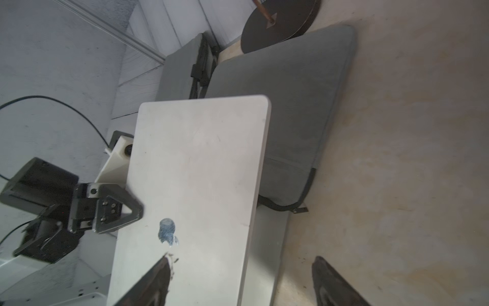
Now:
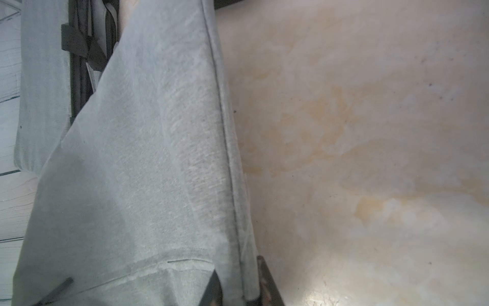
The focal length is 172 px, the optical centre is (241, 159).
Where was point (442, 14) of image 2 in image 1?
[378, 30]
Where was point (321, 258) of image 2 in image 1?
[326, 147]
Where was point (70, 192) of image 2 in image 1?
hidden
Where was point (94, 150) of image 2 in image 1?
hidden
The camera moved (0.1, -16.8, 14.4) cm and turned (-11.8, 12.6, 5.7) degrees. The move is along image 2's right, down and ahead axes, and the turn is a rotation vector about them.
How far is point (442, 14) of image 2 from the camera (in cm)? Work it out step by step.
Match in image 1: (378, 30)
Lens distortion: small, but non-square pixels can throw off triangulation
Depth ≈ 11.0 cm
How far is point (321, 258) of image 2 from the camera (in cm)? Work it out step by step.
Match in image 1: (326, 147)
Lens distortion: small, but non-square pixels can throw off triangulation
Depth ≈ 14.9 cm
